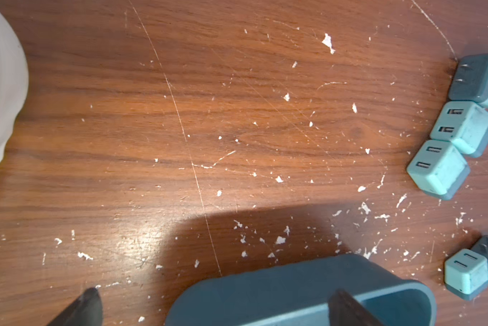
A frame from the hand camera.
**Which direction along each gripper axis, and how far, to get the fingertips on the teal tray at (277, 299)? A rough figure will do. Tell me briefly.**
5cm right, 8cm down and 5cm forward, gripper frame.

